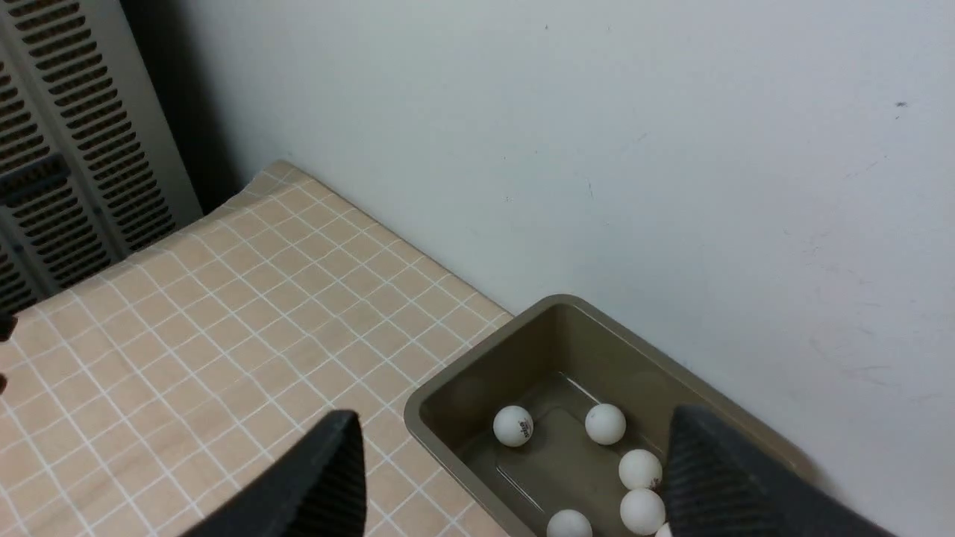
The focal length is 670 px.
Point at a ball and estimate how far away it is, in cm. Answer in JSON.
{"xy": [512, 420], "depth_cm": 66.4}
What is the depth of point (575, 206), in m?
0.635
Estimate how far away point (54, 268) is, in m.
0.987
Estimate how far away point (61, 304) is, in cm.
82.1
